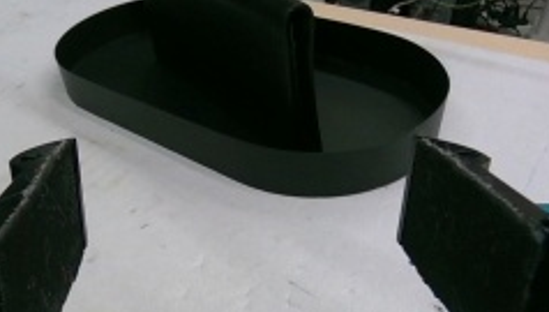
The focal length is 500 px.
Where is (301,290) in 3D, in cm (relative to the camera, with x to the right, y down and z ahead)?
(1.1, 6.0, 22.3)

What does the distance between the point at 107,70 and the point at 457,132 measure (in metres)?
0.264

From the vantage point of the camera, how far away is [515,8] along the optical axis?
195.8cm

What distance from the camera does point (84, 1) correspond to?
55.3cm

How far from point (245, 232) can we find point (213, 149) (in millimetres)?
56

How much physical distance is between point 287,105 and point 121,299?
130 mm

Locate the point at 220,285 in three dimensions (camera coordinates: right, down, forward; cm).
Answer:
(-2.5, 5.9, 22.5)

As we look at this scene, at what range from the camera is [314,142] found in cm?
28.5

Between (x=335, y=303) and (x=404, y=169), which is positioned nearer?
(x=335, y=303)

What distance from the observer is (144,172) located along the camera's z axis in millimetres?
294

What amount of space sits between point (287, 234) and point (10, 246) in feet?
0.618

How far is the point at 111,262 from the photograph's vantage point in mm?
237

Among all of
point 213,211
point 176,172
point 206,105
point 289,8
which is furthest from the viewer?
point 206,105

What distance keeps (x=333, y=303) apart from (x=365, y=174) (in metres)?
0.077

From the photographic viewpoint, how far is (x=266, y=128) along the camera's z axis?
0.994ft

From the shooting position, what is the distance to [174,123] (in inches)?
11.47

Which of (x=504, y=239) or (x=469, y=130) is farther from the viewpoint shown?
(x=469, y=130)

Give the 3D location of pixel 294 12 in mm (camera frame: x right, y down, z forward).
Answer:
(8, -64, 237)

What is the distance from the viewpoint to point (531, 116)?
13.03 inches

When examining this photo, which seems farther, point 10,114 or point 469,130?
point 10,114

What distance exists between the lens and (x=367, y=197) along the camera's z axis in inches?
10.74

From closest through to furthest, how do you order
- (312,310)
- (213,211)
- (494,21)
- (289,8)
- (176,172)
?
(312,310) < (289,8) < (213,211) < (176,172) < (494,21)
